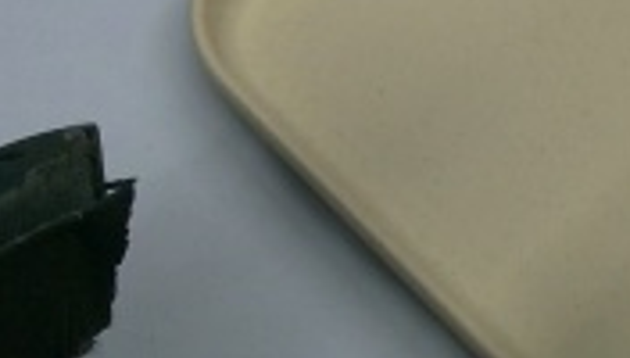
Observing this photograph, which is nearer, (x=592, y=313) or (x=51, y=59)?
(x=592, y=313)

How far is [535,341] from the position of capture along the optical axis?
0.497ft

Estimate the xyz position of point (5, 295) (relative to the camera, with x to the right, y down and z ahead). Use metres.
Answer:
(-0.027, 0.010, 0.074)

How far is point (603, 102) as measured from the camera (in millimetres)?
177

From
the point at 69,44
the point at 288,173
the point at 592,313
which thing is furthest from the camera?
the point at 69,44

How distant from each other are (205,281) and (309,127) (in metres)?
0.040

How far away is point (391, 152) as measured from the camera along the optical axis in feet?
0.566

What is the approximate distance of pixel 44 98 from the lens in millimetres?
188

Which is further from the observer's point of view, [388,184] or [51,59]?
[51,59]

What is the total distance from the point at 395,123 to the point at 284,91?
0.027 metres

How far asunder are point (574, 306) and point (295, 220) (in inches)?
2.38

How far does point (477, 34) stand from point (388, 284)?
0.068 metres

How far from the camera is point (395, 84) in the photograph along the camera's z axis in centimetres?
18.1

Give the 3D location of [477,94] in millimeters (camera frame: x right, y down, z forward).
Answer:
(38, -20, 179)

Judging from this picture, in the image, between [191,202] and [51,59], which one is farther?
[51,59]

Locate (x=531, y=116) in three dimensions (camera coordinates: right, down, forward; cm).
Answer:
(5.0, -1.4, 17.6)

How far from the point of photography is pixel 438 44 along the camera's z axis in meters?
0.186

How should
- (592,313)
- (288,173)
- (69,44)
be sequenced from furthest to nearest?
(69,44) > (288,173) > (592,313)

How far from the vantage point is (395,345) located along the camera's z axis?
0.510 feet

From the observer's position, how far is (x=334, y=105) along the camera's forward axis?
179 millimetres

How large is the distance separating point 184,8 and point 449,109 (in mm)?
73

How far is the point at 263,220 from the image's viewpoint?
17.0 centimetres

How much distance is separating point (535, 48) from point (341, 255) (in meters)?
0.071
